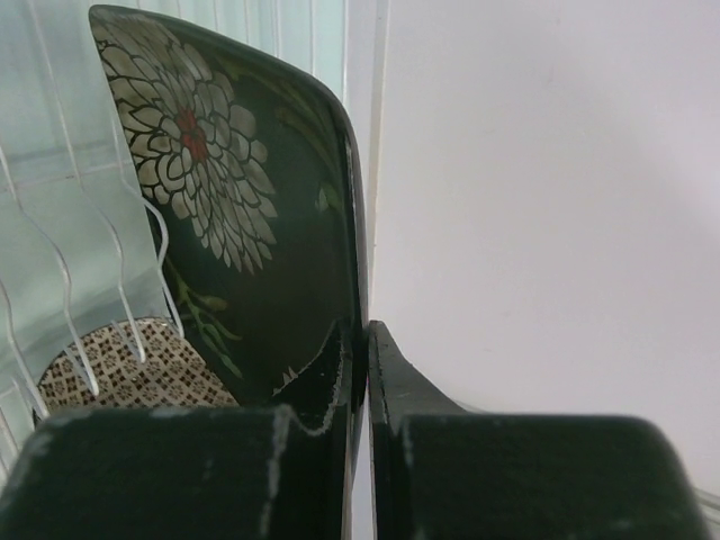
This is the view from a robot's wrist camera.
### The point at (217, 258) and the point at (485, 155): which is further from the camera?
The point at (485, 155)

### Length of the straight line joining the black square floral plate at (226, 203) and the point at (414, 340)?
22.1 inches

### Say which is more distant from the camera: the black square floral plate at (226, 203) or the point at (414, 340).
The point at (414, 340)

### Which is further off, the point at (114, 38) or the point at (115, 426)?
The point at (114, 38)

